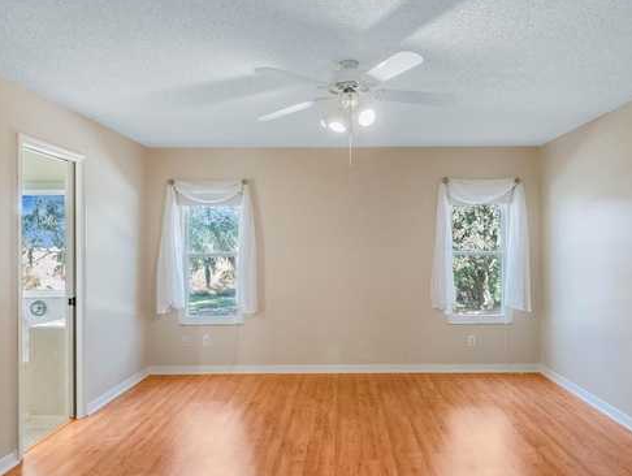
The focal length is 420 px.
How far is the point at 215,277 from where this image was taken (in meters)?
5.00

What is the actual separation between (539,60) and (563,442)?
2.64 metres

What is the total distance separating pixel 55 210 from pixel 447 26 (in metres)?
4.80

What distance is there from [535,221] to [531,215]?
0.09 m

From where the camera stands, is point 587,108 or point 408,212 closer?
point 587,108

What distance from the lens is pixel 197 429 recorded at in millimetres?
3366

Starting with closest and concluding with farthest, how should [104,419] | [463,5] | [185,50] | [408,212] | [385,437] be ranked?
1. [463,5]
2. [185,50]
3. [385,437]
4. [104,419]
5. [408,212]

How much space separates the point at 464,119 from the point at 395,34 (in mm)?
1738

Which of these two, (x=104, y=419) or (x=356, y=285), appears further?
(x=356, y=285)

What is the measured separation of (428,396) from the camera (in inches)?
154

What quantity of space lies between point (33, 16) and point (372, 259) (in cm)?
354

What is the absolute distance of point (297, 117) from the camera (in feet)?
12.0

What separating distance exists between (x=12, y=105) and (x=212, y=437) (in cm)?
269

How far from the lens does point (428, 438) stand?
119 inches

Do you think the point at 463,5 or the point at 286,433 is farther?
the point at 286,433

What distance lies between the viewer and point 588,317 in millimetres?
3691

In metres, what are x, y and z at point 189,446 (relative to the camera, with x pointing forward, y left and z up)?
(3.09, 0.90, -1.49)

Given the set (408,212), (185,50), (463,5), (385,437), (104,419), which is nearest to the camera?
(463,5)

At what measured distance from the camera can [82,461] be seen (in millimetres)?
2965

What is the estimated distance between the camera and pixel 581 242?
380 centimetres

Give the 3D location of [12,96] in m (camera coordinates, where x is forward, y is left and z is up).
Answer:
(2.97, 2.01, 0.94)

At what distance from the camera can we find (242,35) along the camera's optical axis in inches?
88.6

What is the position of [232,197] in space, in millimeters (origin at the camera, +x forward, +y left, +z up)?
(4820, 928, 462)
